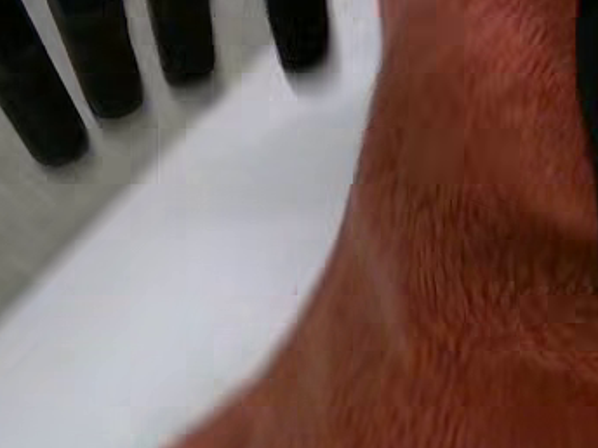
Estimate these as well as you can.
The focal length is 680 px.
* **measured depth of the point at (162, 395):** 15.2 inches
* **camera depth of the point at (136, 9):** 26.1 inches
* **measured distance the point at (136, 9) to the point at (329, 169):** 11.7 inches
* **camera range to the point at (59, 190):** 24.0 inches
